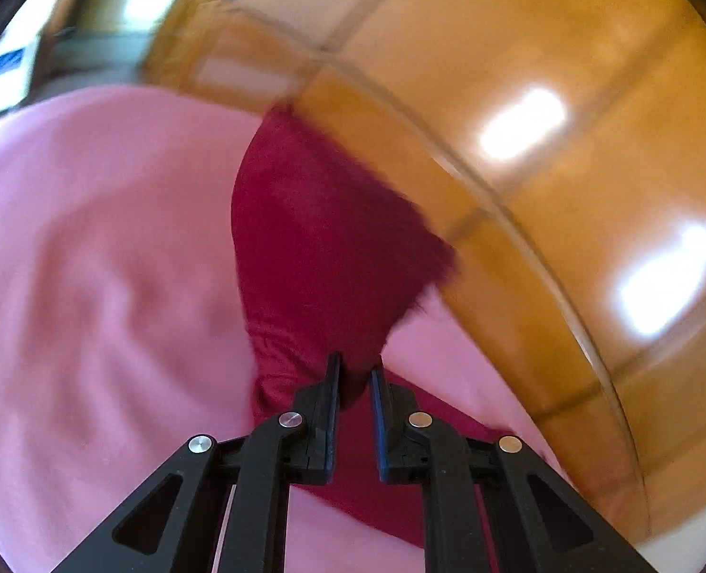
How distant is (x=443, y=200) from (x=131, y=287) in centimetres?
42.1

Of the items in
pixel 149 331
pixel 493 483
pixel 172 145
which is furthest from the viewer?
pixel 172 145

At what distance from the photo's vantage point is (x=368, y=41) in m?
0.365

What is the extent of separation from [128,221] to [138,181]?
0.049 metres

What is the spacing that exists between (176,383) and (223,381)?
3.1 centimetres

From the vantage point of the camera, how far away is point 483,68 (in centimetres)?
31.5

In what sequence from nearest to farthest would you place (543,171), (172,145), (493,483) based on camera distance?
(493,483) → (172,145) → (543,171)

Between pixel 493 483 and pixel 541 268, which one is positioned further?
pixel 541 268

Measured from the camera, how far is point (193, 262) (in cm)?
19.2

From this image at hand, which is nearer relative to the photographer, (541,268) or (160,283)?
(160,283)

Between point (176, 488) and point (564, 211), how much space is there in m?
0.477

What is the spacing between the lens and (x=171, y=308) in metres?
0.162

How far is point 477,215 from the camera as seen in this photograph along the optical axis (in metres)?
0.412

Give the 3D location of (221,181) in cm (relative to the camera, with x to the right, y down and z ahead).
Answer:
(-13.3, -10.7, 26.1)

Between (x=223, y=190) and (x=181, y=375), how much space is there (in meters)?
0.185

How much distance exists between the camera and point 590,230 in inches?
12.54

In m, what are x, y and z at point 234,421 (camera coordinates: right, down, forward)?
(-0.071, 0.080, 0.151)

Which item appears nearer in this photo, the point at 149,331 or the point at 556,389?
the point at 149,331

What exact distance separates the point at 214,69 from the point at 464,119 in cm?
60.4

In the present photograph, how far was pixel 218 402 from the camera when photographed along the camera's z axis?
15.2 centimetres

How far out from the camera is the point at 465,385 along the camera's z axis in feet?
1.116

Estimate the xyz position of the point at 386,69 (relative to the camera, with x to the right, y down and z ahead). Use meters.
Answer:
(0.053, -0.351, 0.376)

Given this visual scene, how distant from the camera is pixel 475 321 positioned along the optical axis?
1.545 feet
